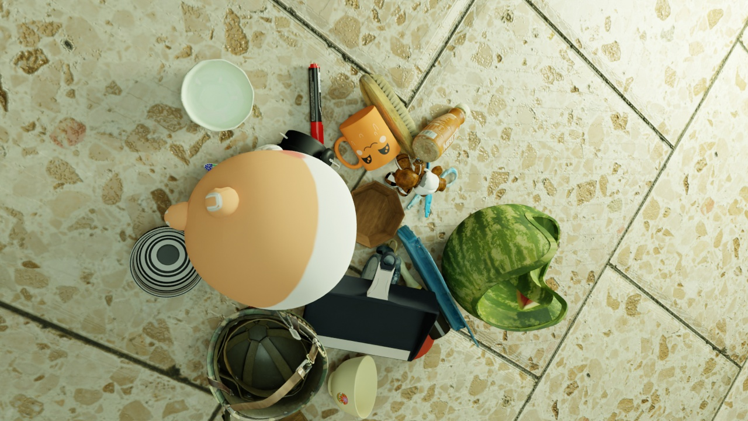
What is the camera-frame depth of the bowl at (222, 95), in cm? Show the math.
Opposite edges: (180, 95), (254, 95)
Physical span across the view ≈ 12.3 cm
Apparent span = 254 - 180 = 74 px
Focal length ≈ 540 px
Depth = focal length · physical span / apparent span = 540 · 12.3 / 74 = 89.8 cm
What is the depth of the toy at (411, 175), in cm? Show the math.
Opposite edges: (384, 180), (445, 180)
Physical span across the view ≈ 12.0 cm
Apparent span = 445 - 384 = 61 px
Depth = focal length · physical span / apparent span = 540 · 12.0 / 61 = 106.2 cm
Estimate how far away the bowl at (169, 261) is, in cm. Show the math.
Opposite edges: (150, 230), (175, 296)
Physical span across the view ≈ 12.1 cm
Apparent span = √((175 - 150)² + (296 - 230)²) = 71 px
Depth = focal length · physical span / apparent span = 540 · 12.1 / 71 = 92.0 cm
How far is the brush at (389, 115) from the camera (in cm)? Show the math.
Opposite edges: (359, 79), (415, 157)
Physical span across the view ≈ 18.1 cm
Apparent span = √((415 - 359)² + (157 - 79)²) = 96 px
Depth = focal length · physical span / apparent span = 540 · 18.1 / 96 = 101.8 cm
